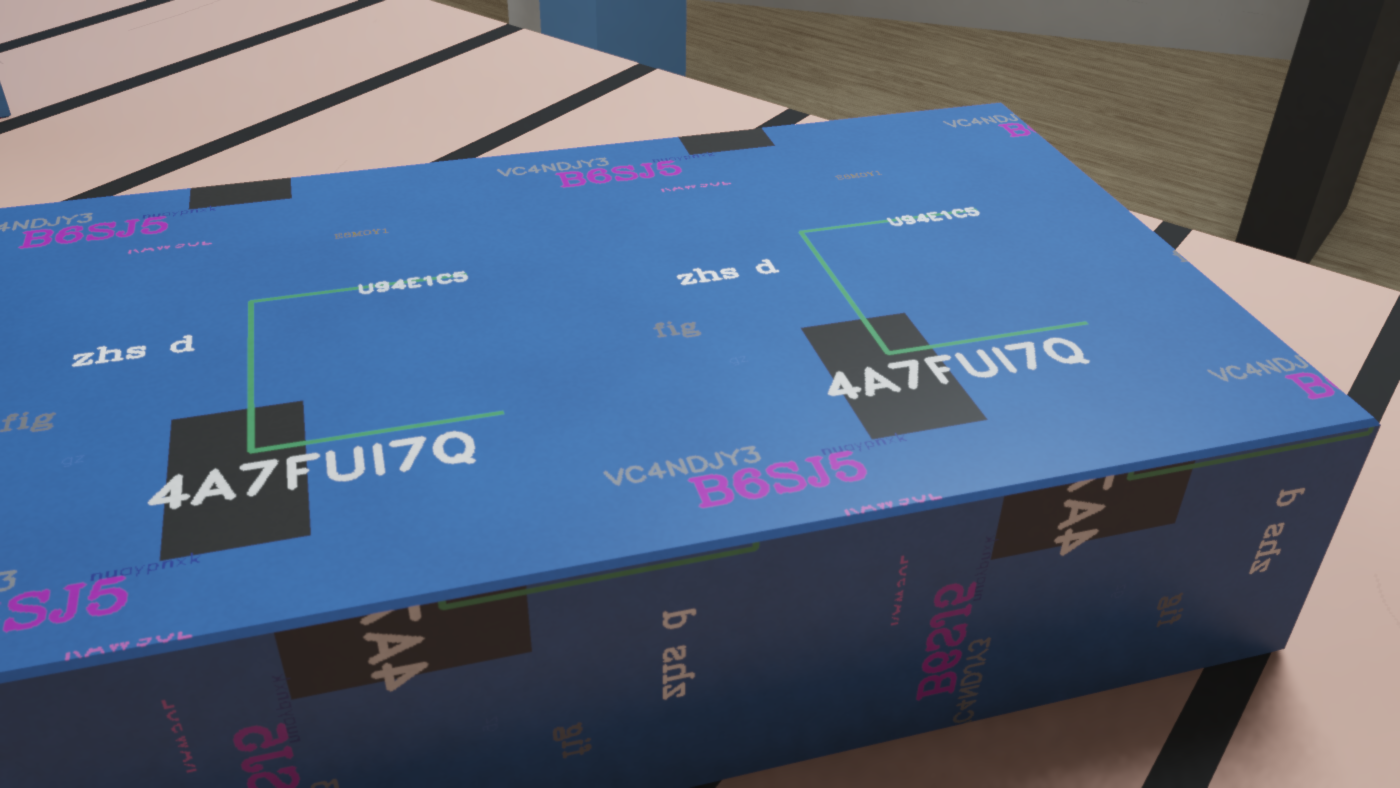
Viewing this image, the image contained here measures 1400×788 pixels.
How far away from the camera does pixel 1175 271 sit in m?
0.197

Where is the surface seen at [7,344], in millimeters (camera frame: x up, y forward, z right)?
(7, 175, -97)

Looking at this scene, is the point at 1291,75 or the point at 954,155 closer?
the point at 954,155

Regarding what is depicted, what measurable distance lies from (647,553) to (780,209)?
8.7cm

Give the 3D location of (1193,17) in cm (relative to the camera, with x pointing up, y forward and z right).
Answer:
(67.4, 223.5, 88.3)

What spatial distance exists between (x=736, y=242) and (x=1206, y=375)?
0.242 ft

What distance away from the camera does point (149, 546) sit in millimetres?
143

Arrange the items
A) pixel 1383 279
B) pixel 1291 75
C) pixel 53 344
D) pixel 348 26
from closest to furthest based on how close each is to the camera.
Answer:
pixel 53 344 < pixel 348 26 < pixel 1291 75 < pixel 1383 279

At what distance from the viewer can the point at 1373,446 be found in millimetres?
236

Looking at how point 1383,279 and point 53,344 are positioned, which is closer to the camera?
point 53,344

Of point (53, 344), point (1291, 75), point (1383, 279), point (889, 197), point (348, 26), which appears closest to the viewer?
point (53, 344)

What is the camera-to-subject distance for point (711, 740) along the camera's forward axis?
16.6cm

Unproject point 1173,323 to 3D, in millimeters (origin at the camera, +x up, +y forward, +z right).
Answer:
(10, 185, 70)

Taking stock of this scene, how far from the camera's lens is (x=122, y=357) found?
173 millimetres

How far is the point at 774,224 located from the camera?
0.207m

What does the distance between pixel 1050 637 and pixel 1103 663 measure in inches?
0.52

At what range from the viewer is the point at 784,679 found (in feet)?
0.534

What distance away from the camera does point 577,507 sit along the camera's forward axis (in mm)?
150

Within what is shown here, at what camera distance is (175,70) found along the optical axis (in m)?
0.372

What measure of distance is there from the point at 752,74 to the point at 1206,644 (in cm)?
203.5

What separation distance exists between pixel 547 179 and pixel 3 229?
0.088 metres

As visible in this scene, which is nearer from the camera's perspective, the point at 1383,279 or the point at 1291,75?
the point at 1291,75

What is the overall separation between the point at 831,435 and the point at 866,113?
192.2cm
